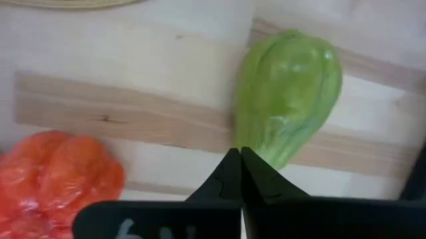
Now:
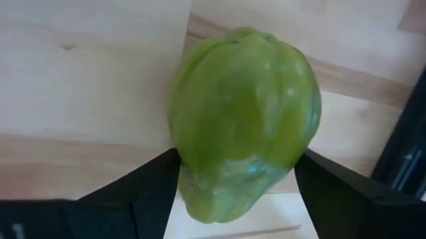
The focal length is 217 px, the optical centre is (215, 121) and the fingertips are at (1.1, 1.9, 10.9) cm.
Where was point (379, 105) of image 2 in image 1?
[414, 95]
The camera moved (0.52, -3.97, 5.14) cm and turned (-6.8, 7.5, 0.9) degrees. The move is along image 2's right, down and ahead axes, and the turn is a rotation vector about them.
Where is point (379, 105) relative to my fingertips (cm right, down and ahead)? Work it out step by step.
In image 1: (414, 95)
Lens distortion: small
With the camera's turn undone = (414, 95) rotated by (6.8, -7.5, -0.9) degrees = (370, 70)
Disparity in y = 70 − 105 = -35 px
Pixels from centre = 70 − 121 = -51 px
Depth = (focal length × move down − pixels from centre × move ahead) / disparity = (217 × (-3.97) − (-51) × 5.14) / (-35) = (-861.49 − (-262.14)) / (-35) = -599.35 / (-35) = 17.1 cm
Right of the camera ≈ 13.1 cm
Down from the camera ≈ -1.3 cm
Offset = (right, down, depth) − fingertips = (13.1, -1.3, 17.1) − (1.1, 1.9, 10.9) = (12.0, -3.2, 6.2) cm
Between the fingers? no
